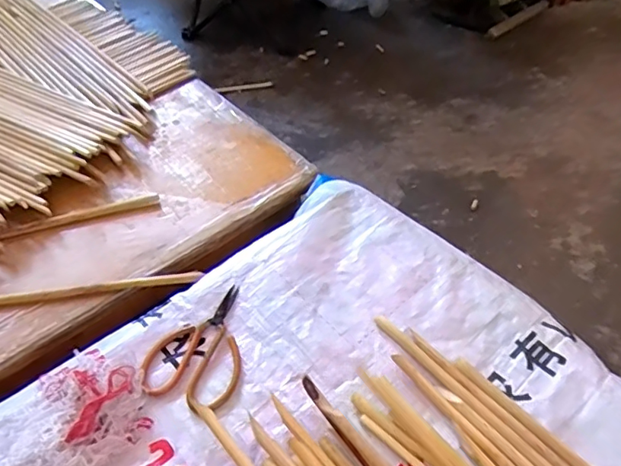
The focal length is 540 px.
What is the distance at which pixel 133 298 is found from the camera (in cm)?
59.7

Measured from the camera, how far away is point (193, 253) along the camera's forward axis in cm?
63.7

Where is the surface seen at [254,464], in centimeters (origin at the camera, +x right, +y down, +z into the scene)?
(-4.3, 18.0, 42.1)

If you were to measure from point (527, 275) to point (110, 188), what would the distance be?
0.665 m

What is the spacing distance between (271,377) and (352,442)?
9.6 cm

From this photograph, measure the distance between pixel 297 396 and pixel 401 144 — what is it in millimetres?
729

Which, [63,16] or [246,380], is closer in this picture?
[246,380]

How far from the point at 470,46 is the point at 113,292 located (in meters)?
1.051

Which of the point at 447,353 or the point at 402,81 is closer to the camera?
the point at 447,353

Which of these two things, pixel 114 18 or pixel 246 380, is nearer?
pixel 246 380

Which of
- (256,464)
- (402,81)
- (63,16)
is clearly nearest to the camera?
(256,464)

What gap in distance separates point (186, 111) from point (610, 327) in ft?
2.363

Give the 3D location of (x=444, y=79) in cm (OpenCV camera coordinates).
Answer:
(30.4, -34.7, 123.1)

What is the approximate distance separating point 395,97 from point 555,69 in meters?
0.382

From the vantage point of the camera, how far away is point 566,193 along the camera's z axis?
1012 mm

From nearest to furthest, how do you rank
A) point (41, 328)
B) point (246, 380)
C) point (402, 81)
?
point (246, 380)
point (41, 328)
point (402, 81)

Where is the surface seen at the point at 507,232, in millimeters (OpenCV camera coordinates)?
(348, -1, 958)

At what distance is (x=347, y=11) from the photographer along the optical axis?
1.381 meters

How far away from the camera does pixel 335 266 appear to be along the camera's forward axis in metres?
0.546

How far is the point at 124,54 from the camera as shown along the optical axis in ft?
3.010

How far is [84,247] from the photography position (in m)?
0.633

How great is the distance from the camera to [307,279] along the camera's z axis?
1.730 ft

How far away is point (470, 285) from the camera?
528 mm
